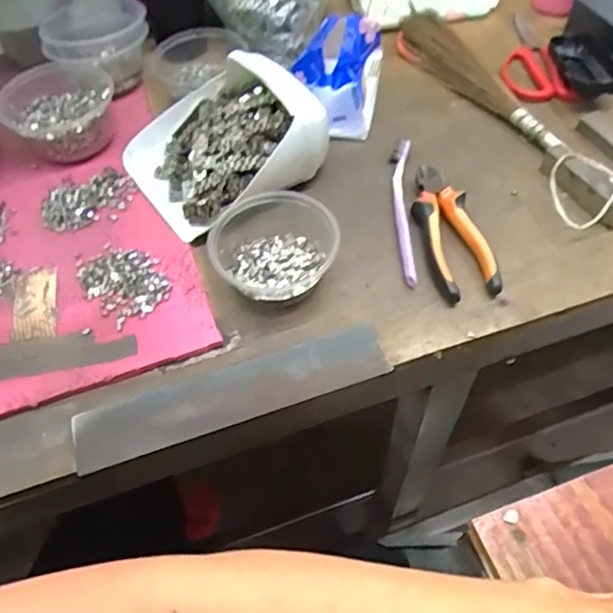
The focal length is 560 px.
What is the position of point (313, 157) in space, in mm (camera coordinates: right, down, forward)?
(7, -142, 528)

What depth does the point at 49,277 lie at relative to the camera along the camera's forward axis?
0.492m

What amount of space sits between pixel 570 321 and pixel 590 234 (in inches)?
3.48

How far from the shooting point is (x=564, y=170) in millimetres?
522

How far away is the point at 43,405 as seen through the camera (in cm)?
43.7

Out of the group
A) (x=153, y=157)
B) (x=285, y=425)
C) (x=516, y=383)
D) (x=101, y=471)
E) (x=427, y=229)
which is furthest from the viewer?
(x=516, y=383)

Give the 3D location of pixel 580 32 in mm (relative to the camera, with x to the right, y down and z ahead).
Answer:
(318, -318, 647)

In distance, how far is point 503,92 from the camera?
1.932 ft

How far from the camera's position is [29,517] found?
0.442 metres

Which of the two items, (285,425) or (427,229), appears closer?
(285,425)

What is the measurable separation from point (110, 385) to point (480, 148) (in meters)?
0.432

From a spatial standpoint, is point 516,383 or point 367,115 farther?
point 516,383

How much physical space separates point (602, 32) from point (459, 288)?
38.6 cm

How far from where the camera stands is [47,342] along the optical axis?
0.462m

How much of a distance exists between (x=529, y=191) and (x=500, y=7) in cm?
31.7

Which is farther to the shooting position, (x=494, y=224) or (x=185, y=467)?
(x=494, y=224)

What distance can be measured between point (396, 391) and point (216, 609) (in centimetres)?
24.5

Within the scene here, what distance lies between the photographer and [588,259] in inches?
19.57

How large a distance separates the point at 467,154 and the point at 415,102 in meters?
0.090

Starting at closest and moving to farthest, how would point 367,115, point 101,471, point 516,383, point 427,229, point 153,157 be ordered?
point 101,471
point 427,229
point 153,157
point 367,115
point 516,383

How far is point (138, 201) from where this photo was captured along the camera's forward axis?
0.537m

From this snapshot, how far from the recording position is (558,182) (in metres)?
0.525

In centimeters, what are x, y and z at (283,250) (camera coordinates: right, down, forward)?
(-2.1, -5.0, 50.1)
